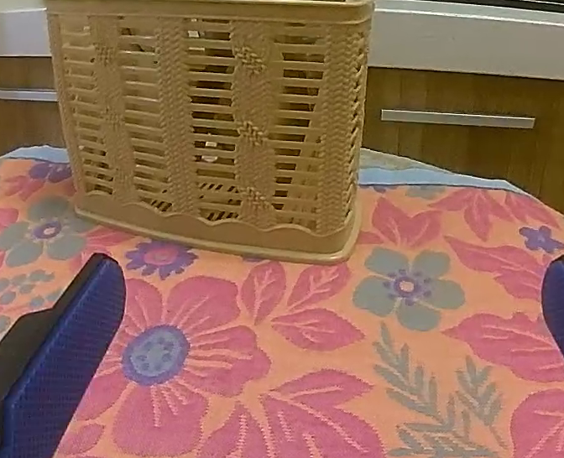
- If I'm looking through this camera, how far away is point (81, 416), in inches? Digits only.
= 8.0
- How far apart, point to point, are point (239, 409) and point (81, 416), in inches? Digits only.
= 2.7
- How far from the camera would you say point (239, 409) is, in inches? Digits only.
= 8.3
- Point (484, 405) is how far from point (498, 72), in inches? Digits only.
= 12.3
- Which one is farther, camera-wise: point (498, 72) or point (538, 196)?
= point (538, 196)
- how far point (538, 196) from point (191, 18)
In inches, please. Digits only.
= 15.9
